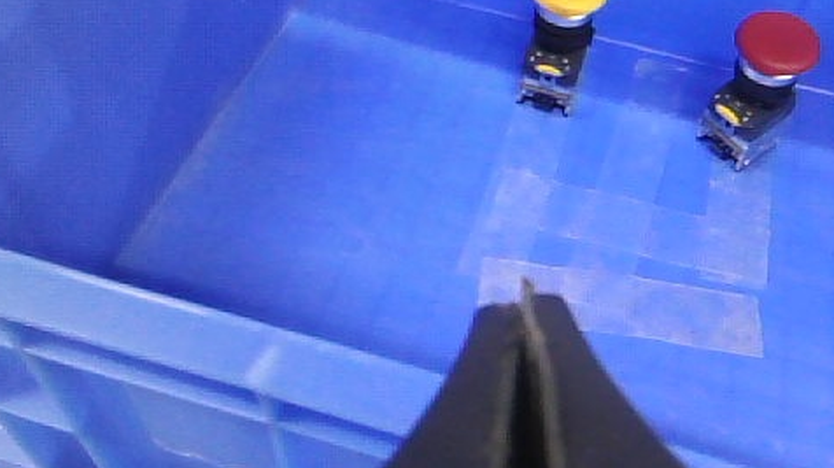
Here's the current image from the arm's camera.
Estimate the true distance between the blue crate located at column 253, row 170 and the red button located at column 778, row 42.
0.253 m
Estimate the red button located at column 778, row 42's real width, not how big it looks in the image.
0.037 m
The blue crate located at column 253, row 170 is how far from the camera?
0.415 m
The red button located at column 778, row 42 is how far from the camera?
0.394 m
